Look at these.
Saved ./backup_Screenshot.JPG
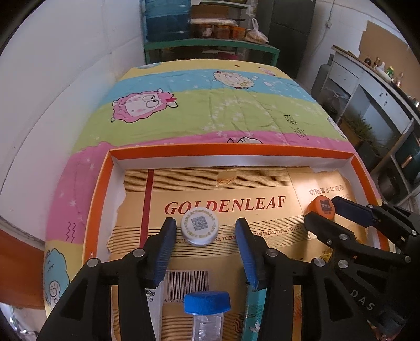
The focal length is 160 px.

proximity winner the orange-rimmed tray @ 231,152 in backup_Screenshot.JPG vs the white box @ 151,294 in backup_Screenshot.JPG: The white box
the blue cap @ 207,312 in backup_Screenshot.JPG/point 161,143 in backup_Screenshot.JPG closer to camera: The blue cap @ 207,312 in backup_Screenshot.JPG
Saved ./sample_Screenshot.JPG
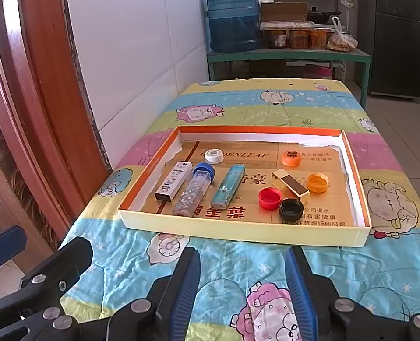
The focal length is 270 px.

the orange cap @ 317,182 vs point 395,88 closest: The orange cap @ 317,182
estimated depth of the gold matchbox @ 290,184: 0.337 m
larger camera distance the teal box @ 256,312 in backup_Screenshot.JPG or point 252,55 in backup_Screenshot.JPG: Point 252,55 in backup_Screenshot.JPG
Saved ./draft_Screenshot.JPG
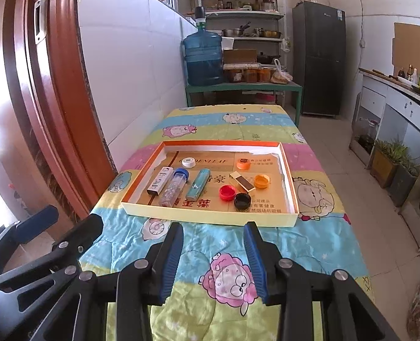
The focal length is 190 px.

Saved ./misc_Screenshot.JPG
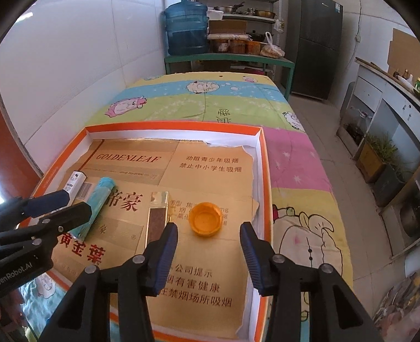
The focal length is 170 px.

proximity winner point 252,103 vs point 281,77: Point 252,103
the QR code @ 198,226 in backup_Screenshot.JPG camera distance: 0.116 m
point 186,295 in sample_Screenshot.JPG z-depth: 0.093 m
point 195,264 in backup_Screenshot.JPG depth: 0.111 m
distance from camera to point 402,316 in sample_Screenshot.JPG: 0.179 m
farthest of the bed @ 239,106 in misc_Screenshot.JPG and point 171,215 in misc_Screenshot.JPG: The bed @ 239,106 in misc_Screenshot.JPG
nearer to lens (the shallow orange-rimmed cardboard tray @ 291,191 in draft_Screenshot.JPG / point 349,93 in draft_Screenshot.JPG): The shallow orange-rimmed cardboard tray @ 291,191 in draft_Screenshot.JPG
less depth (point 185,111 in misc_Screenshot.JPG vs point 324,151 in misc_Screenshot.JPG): Point 185,111 in misc_Screenshot.JPG
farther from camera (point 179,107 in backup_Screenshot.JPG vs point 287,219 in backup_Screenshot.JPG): Point 179,107 in backup_Screenshot.JPG
